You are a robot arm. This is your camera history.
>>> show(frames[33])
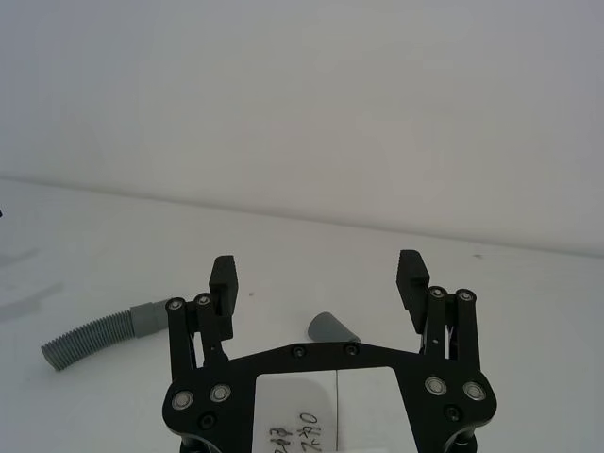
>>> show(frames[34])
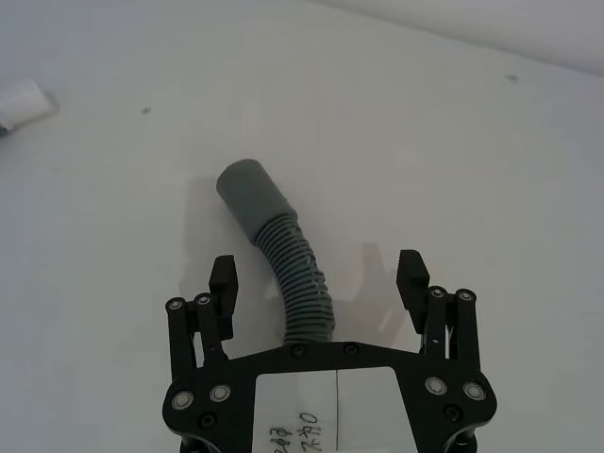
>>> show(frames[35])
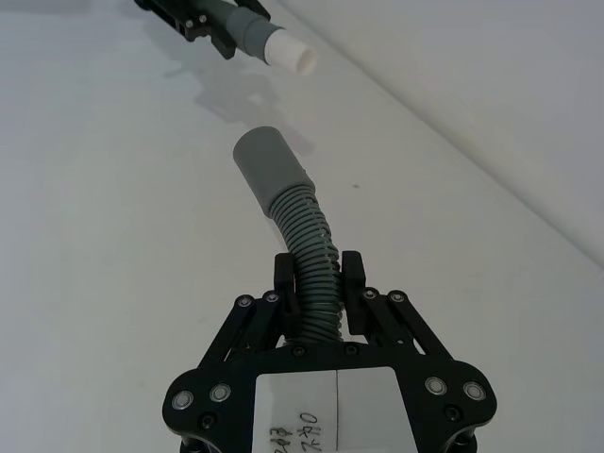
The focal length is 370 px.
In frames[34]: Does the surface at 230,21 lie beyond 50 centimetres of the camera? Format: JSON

{"estimate": false}

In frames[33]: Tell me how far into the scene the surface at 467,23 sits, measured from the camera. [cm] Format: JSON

{"estimate_cm": 32.7}

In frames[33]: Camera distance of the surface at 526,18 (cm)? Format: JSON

{"estimate_cm": 31.8}

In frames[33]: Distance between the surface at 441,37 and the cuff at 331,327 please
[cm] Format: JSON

{"estimate_cm": 27.7}

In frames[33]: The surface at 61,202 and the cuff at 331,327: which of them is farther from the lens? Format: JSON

{"estimate": "surface at 61,202"}

